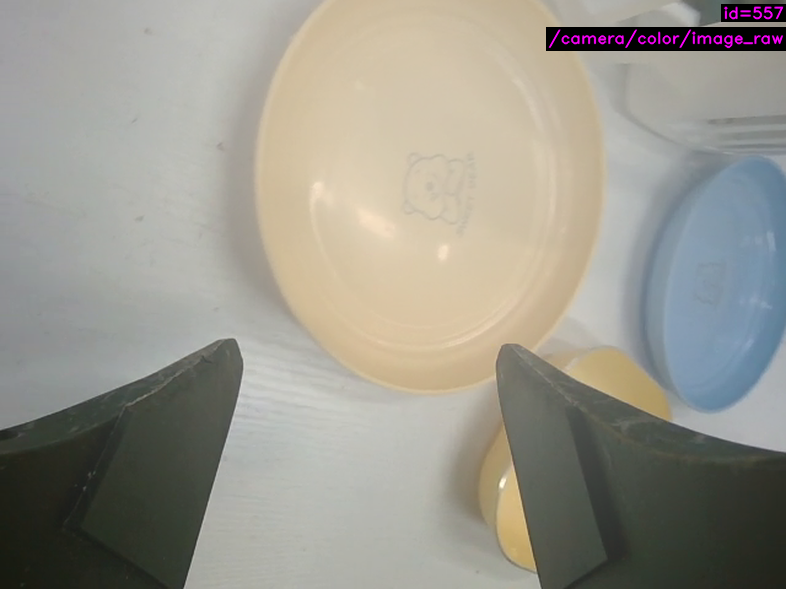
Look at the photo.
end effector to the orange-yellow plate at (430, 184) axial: 12 cm
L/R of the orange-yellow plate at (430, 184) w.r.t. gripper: Right
